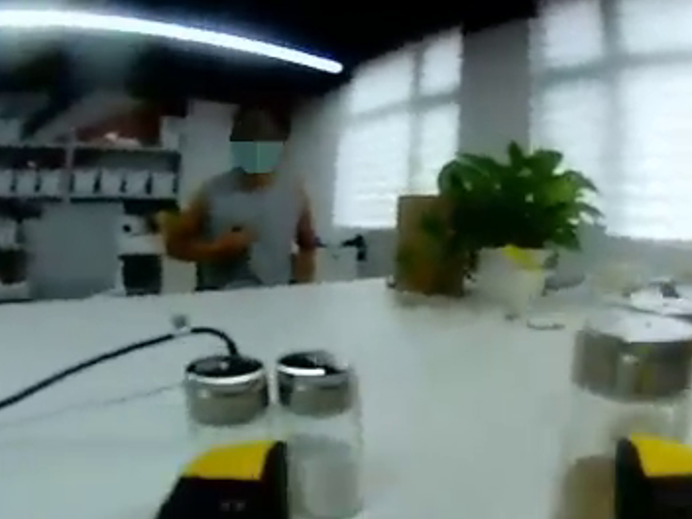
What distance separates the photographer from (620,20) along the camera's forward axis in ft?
6.079

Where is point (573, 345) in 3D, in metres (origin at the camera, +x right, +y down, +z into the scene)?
(0.324, 0.127, 0.519)

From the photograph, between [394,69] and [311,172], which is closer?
[394,69]

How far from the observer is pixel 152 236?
109.56 inches

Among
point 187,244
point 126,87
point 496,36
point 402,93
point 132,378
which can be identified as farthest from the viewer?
point 126,87

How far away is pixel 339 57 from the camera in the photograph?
421.5 centimetres

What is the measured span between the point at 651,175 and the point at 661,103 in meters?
0.456

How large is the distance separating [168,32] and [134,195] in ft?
6.829

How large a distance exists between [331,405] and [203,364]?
0.069m

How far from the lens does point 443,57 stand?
3163 millimetres

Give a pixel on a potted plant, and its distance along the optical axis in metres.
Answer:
(512, 213), 0.812 metres

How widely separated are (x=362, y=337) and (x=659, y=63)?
2.428 metres

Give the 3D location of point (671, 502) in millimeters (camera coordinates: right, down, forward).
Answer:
(67, 55, 57)

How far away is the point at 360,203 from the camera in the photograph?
4.094 m

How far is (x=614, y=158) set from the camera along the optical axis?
78.04 inches

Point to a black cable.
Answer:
[14, 398]

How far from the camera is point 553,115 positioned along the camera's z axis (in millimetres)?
2328

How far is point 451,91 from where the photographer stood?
121.73 inches

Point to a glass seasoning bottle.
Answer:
[610,455]

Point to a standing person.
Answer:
(256, 205)

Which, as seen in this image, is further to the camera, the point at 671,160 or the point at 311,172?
the point at 311,172
